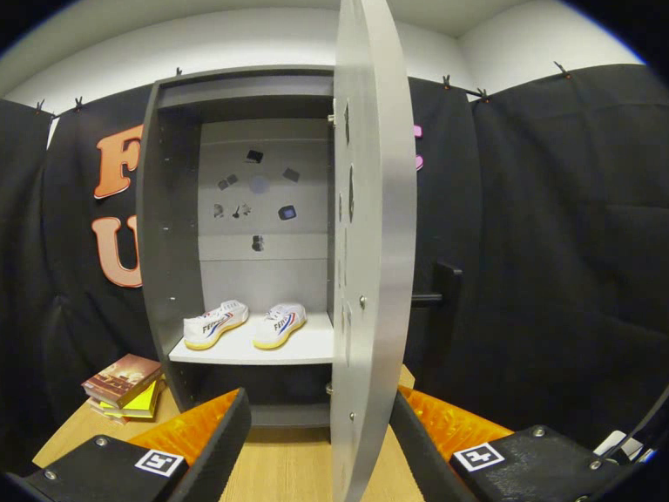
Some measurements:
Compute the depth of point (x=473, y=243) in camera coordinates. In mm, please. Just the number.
1014
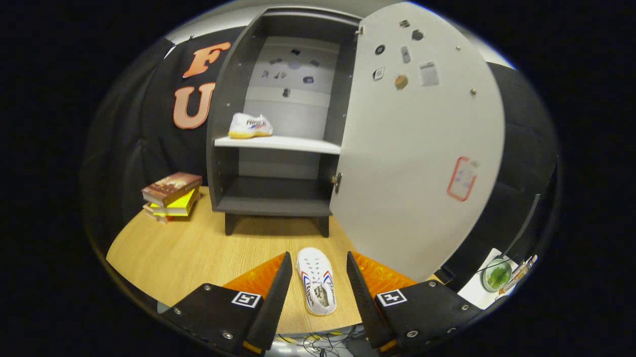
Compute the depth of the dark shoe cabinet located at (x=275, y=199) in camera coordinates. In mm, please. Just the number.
487
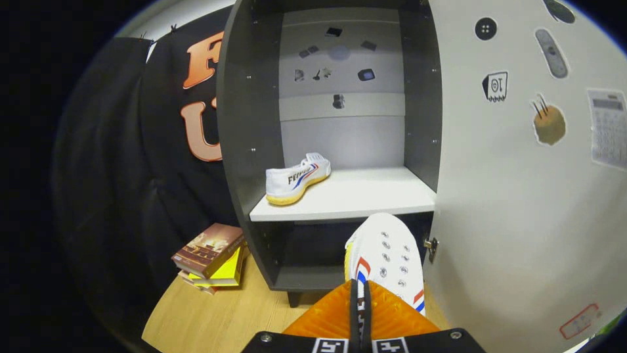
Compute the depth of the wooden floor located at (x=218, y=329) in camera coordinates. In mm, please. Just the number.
383
